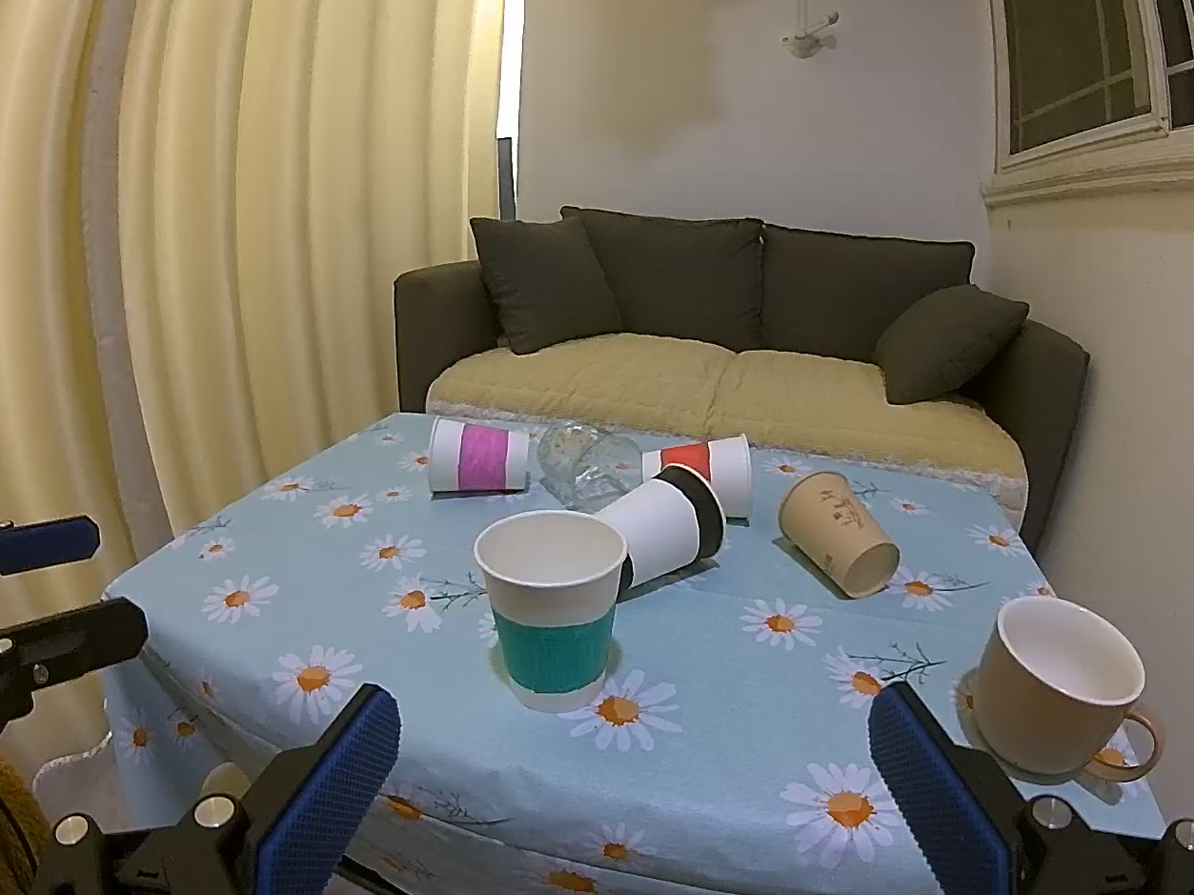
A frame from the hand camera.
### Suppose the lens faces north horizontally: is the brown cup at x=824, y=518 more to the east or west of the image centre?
east

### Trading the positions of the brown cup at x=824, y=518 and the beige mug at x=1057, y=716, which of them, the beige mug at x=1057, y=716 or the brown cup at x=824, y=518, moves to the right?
the brown cup

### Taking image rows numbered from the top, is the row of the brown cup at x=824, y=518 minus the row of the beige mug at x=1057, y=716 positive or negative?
negative

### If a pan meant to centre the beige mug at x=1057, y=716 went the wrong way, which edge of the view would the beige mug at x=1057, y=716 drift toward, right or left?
right

